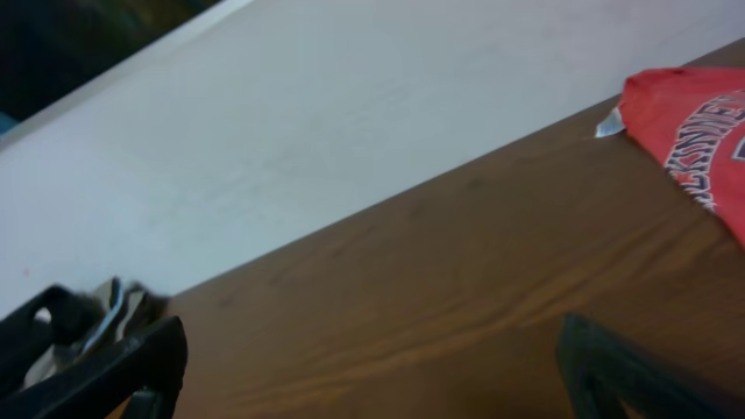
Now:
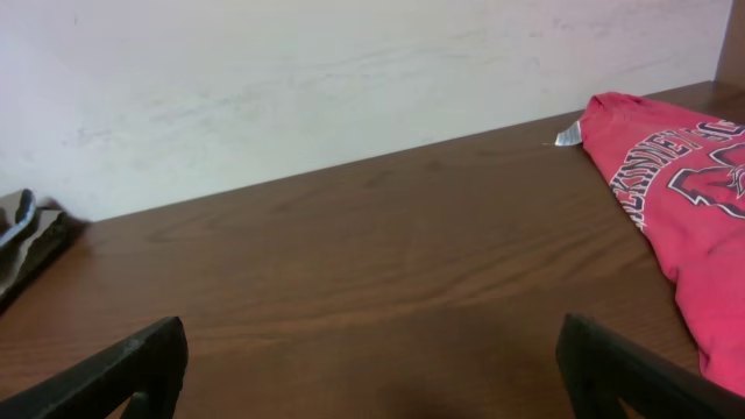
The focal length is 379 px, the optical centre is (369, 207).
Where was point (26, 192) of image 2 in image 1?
[115, 279]
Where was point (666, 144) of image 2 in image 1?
[721, 112]
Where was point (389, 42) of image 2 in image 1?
[406, 76]
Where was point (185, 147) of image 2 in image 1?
[240, 213]
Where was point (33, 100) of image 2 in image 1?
[110, 199]
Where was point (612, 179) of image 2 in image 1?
[667, 162]
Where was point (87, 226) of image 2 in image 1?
[168, 300]
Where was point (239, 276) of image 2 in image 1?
[306, 327]
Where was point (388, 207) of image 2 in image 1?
[436, 234]
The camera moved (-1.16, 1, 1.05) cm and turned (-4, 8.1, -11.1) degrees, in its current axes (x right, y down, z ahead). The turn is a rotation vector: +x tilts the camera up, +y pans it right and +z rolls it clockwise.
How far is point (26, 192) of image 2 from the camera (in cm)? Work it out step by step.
Same point in image 1: (115, 279)
Lens distortion: small
Without the rotation = (115, 279) rotated by (4, -8.1, 11.1) degrees = (23, 198)
Shift in y = 198 - 192 = 6 px, too small to triangulate
Depth ≈ 57.4 cm
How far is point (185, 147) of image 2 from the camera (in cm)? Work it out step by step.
Same point in image 1: (240, 213)
Lens distortion: small
Without the rotation = (240, 213) rotated by (4, -8.1, 11.1) degrees = (180, 154)
Shift in y = 154 - 147 = 7 px, too small to triangulate
Depth ≈ 58.5 cm
